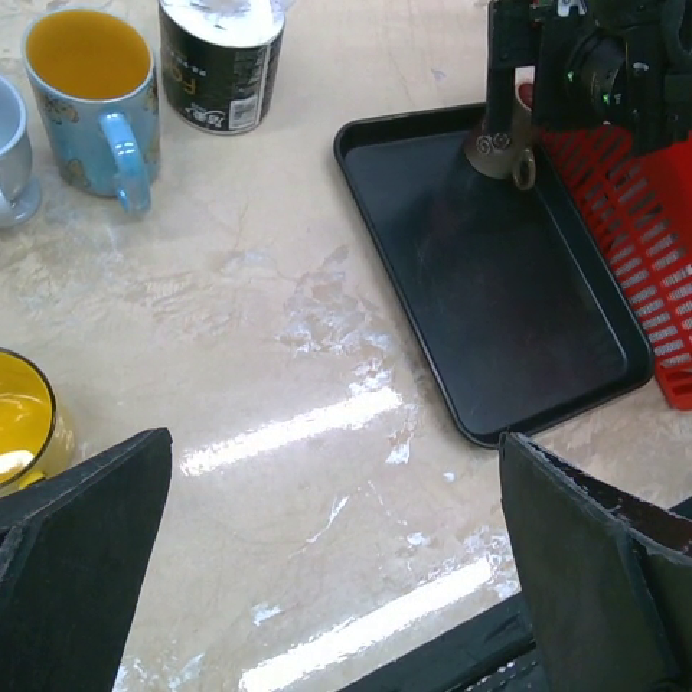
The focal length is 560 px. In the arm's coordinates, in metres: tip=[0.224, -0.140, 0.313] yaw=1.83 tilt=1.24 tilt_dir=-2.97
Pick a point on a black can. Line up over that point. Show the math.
Black can: at (218, 85)
Where the gripper would land: (242, 530)
Offset right in the image ≈ -0.054 m
Offset up in the image ≈ 0.352 m
Image right, in the arm's axes = (cos(yaw), sin(yaw)) = (cos(1.83), sin(1.83)) = (-0.256, 0.967)
Image up, in the arm's axes = (-sin(yaw), cos(yaw)) = (-0.967, -0.256)
Move = offset right * image right + offset up * image up = -0.054 * (-0.256, 0.967) + 0.352 * (-0.967, -0.256) = (-0.327, -0.142) m
Goal = tip + move = (0.224, -0.140) + (-0.327, -0.142) = (-0.103, -0.282) m
Length of the move = sqrt((-0.327)^2 + (-0.142)^2) = 0.357 m
Lined up before the move (within 0.02 m)? 0.357 >= 0.02, so no
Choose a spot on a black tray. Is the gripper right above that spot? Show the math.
Black tray: at (522, 320)
Where the gripper would land: (242, 530)
Offset right in the image ≈ 0.256 m
Offset up in the image ≈ 0.202 m
Image right, in the arm's axes = (cos(yaw), sin(yaw)) = (cos(1.83), sin(1.83)) = (-0.256, 0.967)
Image up, in the arm's axes = (-sin(yaw), cos(yaw)) = (-0.967, -0.256)
Move = offset right * image right + offset up * image up = 0.256 * (-0.256, 0.967) + 0.202 * (-0.967, -0.256) = (-0.261, 0.196) m
Goal = tip + move = (0.224, -0.140) + (-0.261, 0.196) = (-0.037, 0.056) m
Length of the move = sqrt((-0.261)^2 + 0.196^2) = 0.326 m
Lined up (within 0.02 m)? 0.326 >= 0.02, so no
